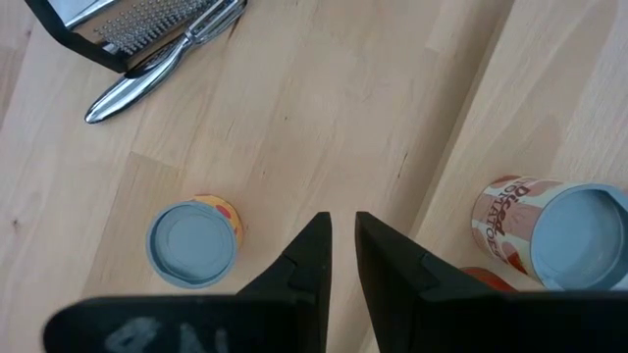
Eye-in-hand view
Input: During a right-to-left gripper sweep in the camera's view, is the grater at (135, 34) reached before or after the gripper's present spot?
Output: After
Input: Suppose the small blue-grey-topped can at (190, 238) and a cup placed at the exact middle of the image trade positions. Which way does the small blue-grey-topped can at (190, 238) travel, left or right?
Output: Right
